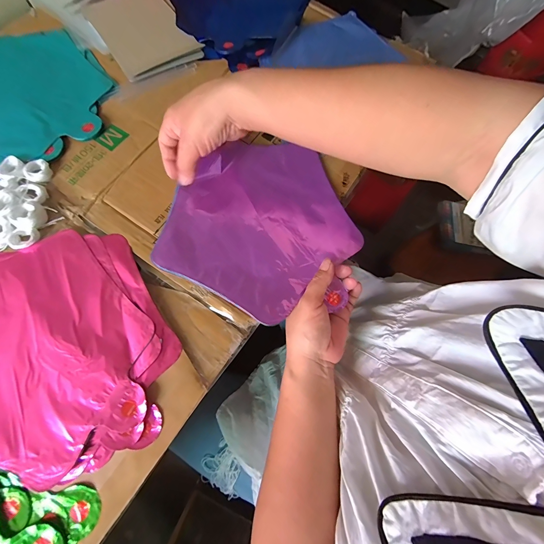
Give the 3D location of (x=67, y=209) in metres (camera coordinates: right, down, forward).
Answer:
(-0.246, -0.075, 0.338)

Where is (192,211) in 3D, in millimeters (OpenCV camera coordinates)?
(-99, -75, 350)

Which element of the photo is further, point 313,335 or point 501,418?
point 313,335

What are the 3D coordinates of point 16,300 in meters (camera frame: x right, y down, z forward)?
(-0.274, 0.031, 0.302)

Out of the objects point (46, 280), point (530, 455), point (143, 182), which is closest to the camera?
point (530, 455)

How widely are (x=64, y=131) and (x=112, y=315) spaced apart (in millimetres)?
257

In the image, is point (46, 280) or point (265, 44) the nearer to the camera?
point (46, 280)

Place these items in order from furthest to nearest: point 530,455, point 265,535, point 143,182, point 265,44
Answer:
point 265,44
point 143,182
point 265,535
point 530,455

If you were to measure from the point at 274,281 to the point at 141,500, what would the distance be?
0.904 metres

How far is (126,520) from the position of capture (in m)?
0.772

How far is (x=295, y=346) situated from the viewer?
0.292m

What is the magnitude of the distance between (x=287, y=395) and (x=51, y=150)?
0.413 meters

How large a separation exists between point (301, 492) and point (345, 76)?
343 mm

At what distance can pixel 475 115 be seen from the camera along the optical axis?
0.194m

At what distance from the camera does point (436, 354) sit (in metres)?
0.238

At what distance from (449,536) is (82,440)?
296mm

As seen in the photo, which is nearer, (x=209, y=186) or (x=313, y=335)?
(x=313, y=335)

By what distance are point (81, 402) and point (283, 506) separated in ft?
0.692

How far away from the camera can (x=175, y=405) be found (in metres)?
0.282

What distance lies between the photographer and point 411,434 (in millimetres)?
214

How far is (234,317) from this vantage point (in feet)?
1.038

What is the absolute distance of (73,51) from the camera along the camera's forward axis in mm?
415

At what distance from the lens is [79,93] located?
0.388 metres
